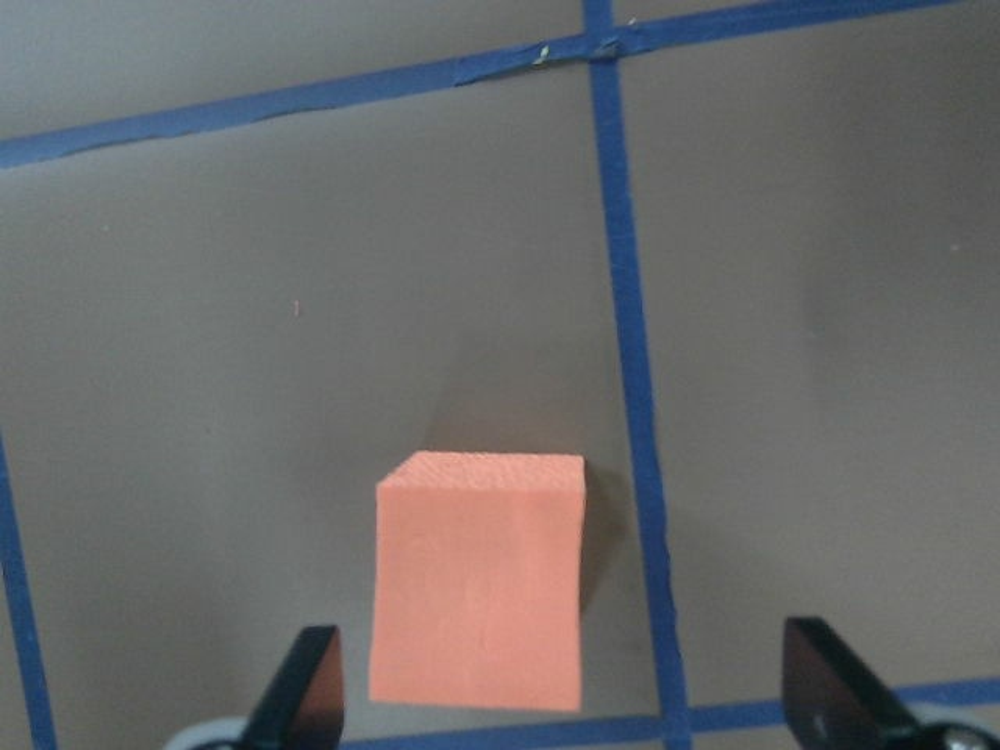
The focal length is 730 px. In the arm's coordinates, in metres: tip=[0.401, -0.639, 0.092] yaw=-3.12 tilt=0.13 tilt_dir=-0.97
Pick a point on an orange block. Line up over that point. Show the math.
Orange block: at (480, 530)
Going straight down, the gripper lands at: (558, 592)
Gap right in the picture ≈ -0.021 m
Gap up in the picture ≈ 0.016 m
Picture right, in the arm's axes = (cos(yaw), sin(yaw)) = (cos(-3.12), sin(-3.12)) = (-1.000, -0.022)
Picture up, in the arm's axes = (-sin(yaw), cos(yaw)) = (0.022, -1.000)
Move = gap right * picture right + gap up * picture up = -0.021 * (-1.000, -0.022) + 0.016 * (0.022, -1.000) = (0.021, -0.016) m
New position = tip + move = (0.401, -0.639) + (0.021, -0.016) = (0.422, -0.655) m
Distance to move = sqrt(0.021^2 + (-0.016)^2) = 0.026 m
Lined up already (within 0.02 m)? 0.026 >= 0.02, so no
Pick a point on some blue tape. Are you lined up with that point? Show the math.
Blue tape: at (11, 558)
Going straight down, the gripper lands at: (558, 592)
Gap right in the picture ≈ -0.207 m
Gap up in the picture ≈ -0.007 m, after correcting for the viewing angle (in raw pixels, the point is above the landing spot)
Picture right, in the arm's axes = (cos(yaw), sin(yaw)) = (cos(-3.12), sin(-3.12)) = (-1.000, -0.022)
Picture up, in the arm's axes = (-sin(yaw), cos(yaw)) = (0.022, -1.000)
Move = gap right * picture right + gap up * picture up = -0.207 * (-1.000, -0.022) + (-0.007) * (0.022, -1.000) = (0.207, 0.012) m
New position = tip + move = (0.401, -0.639) + (0.207, 0.012) = (0.608, -0.627) m
Distance to move = sqrt(0.207^2 + 0.012^2) = 0.207 m
Lined up (within 0.02 m)? 0.207 >= 0.02, so no
